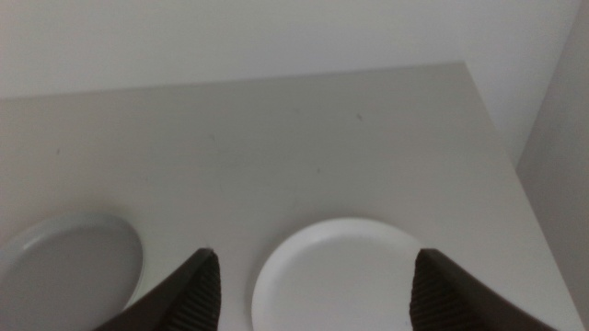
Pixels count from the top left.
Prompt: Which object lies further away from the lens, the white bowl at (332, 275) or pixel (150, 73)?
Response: Pixel (150, 73)

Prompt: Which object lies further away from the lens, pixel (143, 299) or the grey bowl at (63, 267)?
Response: The grey bowl at (63, 267)

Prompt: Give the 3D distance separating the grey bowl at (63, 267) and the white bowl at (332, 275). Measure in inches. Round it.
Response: 11 inches

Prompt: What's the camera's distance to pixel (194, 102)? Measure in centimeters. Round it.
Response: 64 centimeters

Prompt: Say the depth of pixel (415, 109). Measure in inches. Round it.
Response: 22 inches

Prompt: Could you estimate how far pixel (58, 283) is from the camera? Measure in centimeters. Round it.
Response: 44 centimeters

